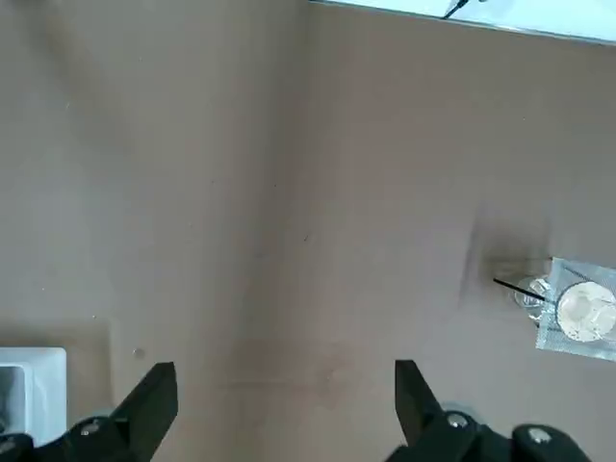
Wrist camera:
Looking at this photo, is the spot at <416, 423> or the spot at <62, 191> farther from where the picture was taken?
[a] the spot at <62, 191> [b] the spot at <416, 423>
a
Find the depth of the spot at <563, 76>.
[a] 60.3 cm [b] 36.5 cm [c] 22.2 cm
a
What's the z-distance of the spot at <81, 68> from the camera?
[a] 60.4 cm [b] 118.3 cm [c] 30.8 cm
a
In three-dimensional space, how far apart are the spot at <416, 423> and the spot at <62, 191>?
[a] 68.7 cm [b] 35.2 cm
a
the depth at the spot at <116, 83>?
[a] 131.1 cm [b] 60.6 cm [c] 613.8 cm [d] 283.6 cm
b
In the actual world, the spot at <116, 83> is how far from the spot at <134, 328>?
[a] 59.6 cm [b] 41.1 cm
b
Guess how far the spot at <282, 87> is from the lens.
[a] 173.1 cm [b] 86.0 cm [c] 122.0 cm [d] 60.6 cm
d
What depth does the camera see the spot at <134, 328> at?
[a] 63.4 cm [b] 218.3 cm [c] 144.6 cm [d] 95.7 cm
a
